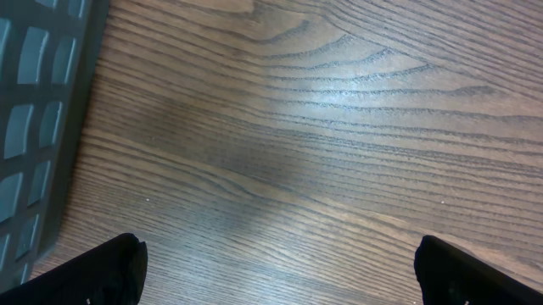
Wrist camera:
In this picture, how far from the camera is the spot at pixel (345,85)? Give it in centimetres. 20.2 cm or so.
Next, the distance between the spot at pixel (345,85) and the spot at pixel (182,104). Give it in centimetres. That's roughly 12.1 cm.
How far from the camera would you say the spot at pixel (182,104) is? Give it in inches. It's roughly 8.0 in from the lens.
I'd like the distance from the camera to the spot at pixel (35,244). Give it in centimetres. 17.6 cm.
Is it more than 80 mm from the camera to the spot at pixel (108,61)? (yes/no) Yes.
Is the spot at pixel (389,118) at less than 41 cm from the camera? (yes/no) Yes.
